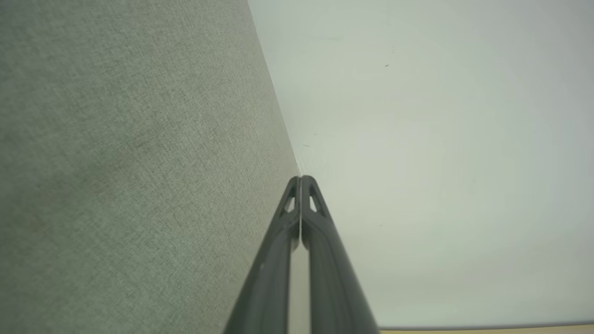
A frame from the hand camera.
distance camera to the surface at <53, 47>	103 mm.
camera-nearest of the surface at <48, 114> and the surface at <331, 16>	The surface at <48, 114>.
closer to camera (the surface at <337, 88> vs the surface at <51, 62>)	The surface at <51, 62>.
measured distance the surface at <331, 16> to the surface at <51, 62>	429 mm.
